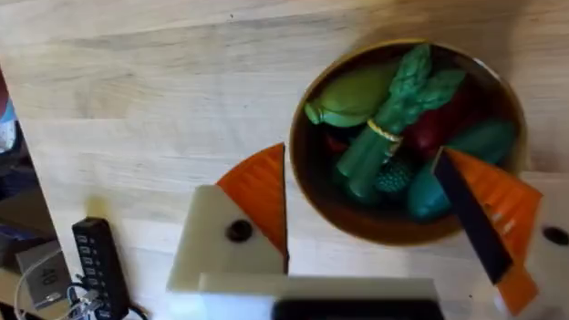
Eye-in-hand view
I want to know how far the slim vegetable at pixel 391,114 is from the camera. Around 225 millimeters
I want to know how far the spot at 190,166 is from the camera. Around 393 millimeters
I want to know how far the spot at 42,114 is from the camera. Around 459 millimeters
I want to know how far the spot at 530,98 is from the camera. Around 264 millimeters
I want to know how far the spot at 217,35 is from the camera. Around 341 millimeters
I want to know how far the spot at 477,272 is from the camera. Around 315 millimeters
